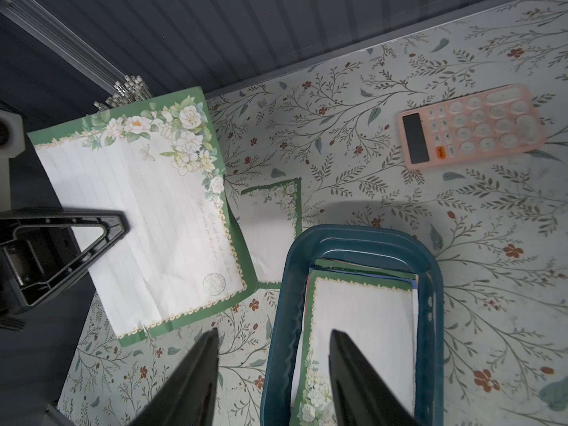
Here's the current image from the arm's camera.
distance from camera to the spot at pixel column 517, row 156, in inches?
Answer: 11.4 inches.
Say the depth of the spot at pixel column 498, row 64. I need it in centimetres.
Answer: 32.9 centimetres.
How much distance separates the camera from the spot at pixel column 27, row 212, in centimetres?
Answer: 15.5 centimetres.
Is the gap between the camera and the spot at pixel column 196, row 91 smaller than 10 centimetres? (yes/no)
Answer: No.
